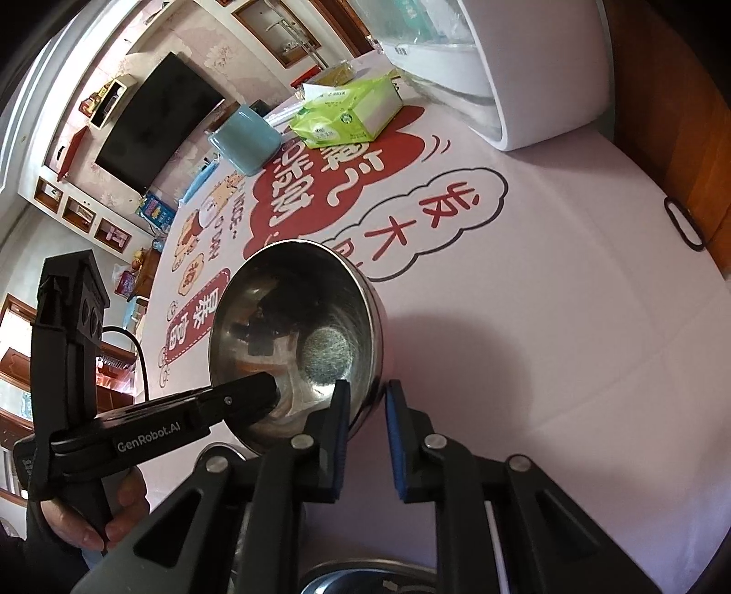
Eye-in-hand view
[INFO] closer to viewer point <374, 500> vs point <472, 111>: point <374, 500>
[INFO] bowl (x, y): <297, 329>
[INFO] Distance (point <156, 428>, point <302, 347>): 0.108 metres
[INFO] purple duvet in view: nope
